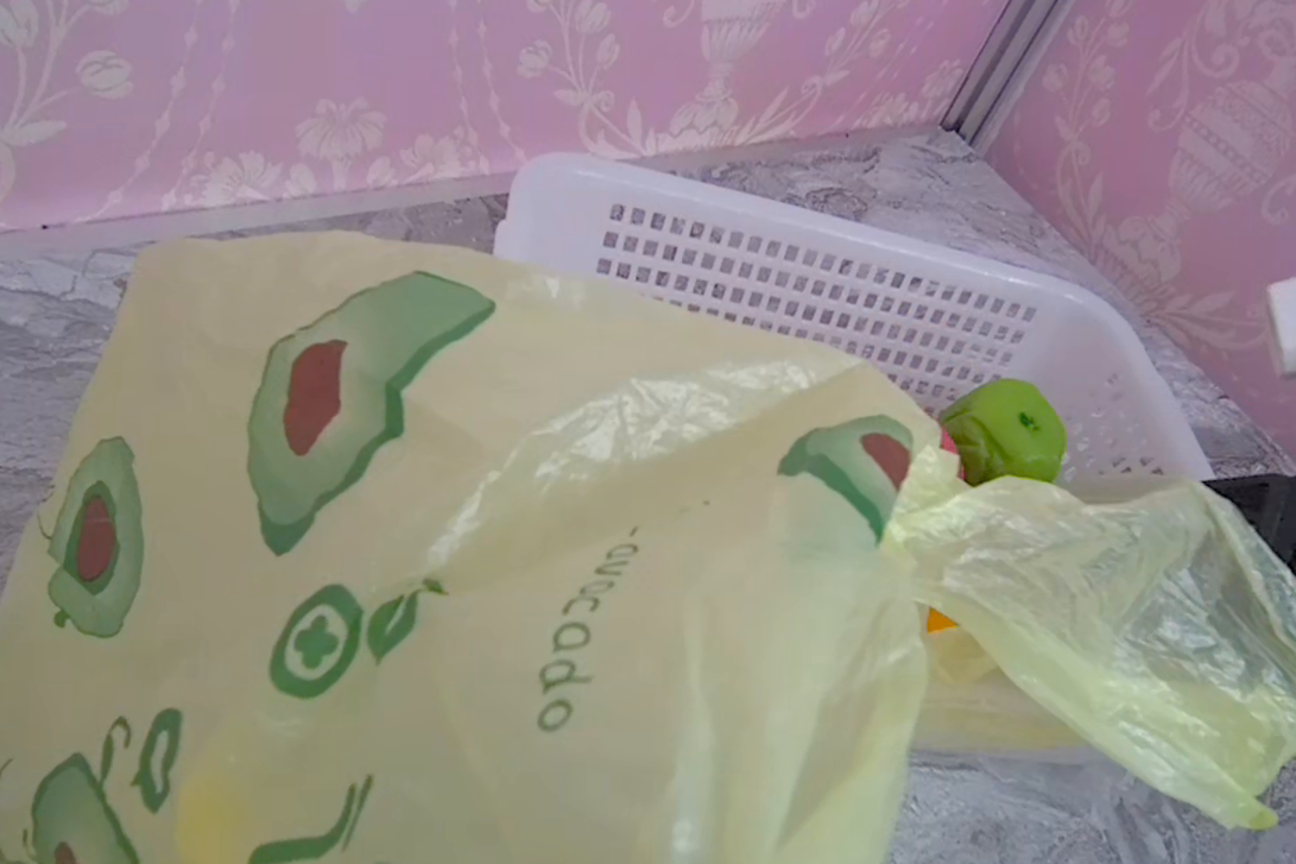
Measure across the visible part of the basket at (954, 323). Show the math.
True size ~ 34.8 cm
Edges: (529, 164), (1195, 438)
Size in the image = sqrt((1195 - 529)**2 + (438 - 164)**2) = 720 px
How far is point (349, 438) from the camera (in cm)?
15.7
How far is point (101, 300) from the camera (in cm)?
44.7
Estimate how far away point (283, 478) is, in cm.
16.1
